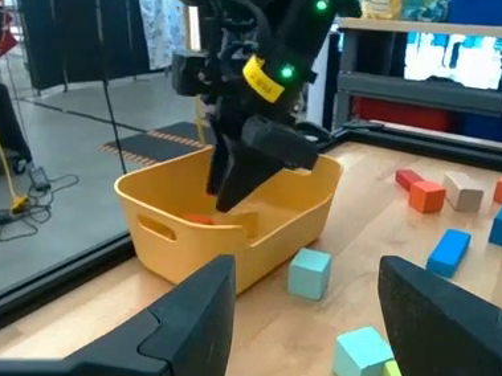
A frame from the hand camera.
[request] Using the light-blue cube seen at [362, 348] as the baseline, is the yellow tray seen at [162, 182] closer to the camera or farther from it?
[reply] farther
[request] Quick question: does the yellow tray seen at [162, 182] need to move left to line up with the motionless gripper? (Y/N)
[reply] N
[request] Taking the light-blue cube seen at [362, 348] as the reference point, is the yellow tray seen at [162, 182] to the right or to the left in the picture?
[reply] left
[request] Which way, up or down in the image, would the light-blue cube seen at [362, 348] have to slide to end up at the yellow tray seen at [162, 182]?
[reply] up
